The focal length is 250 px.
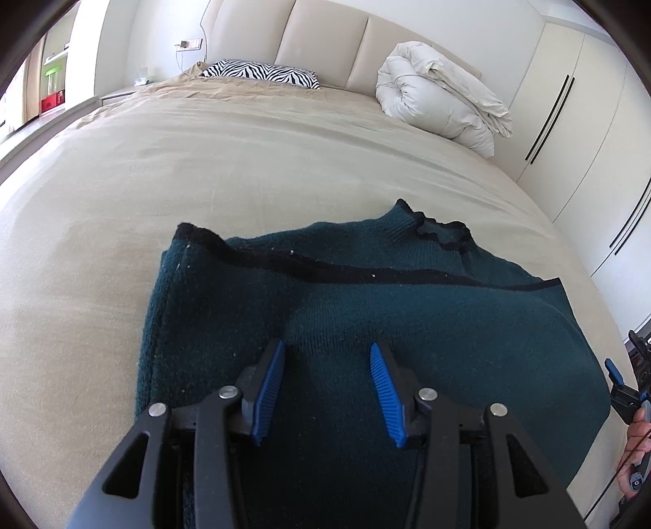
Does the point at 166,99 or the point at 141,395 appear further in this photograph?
the point at 166,99

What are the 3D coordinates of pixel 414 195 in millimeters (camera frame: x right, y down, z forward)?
(118, -114, 305)

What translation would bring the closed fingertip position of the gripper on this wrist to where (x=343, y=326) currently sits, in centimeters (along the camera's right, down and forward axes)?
(0.9, -1.0, 0.0)

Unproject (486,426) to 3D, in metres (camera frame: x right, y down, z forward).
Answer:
(0.051, 0.046, 0.057)

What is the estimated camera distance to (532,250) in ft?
1.210

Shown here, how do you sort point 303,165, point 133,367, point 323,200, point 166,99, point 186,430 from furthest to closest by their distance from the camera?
point 166,99 > point 303,165 > point 323,200 > point 133,367 > point 186,430

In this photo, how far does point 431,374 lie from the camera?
12.4 cm

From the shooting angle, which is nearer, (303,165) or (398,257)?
(398,257)

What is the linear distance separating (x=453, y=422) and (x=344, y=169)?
300mm

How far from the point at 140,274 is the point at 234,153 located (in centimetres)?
19.6

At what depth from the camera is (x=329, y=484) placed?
0.268 ft

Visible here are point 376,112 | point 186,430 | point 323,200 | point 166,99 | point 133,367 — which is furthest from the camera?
point 376,112

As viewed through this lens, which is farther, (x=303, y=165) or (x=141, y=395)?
(x=303, y=165)

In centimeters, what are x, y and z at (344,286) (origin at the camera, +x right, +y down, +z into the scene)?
(1.1, 0.3, 15.5)

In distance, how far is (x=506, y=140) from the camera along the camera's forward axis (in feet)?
4.894

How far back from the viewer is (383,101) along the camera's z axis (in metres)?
1.020

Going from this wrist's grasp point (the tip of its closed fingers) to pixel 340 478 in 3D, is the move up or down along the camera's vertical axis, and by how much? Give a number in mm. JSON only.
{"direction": "down", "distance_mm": 52}

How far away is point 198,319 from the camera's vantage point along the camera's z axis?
0.105m

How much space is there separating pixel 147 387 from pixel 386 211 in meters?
0.246

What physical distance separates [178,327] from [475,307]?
7.81 inches

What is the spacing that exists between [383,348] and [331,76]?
1.625 m

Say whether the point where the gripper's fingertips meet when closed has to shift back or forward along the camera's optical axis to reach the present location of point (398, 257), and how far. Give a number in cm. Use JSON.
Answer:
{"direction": "forward", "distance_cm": 5.8}

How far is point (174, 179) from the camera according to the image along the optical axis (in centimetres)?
18.9

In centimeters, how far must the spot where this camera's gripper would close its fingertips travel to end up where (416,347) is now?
5.2

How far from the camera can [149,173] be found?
0.186m

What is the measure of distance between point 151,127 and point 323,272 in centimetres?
38.1

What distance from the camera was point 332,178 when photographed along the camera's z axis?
0.265 meters
